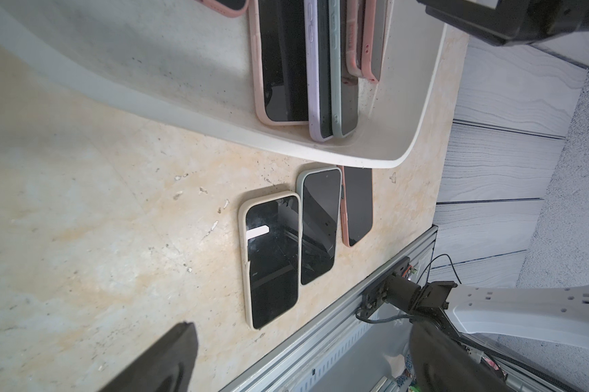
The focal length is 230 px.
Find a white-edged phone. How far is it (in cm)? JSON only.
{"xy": [271, 214], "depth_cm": 24.2}
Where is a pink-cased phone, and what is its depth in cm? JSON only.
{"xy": [228, 11], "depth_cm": 16.5}
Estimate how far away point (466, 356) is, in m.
0.069
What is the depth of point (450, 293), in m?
0.425
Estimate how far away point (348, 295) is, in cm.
42.1
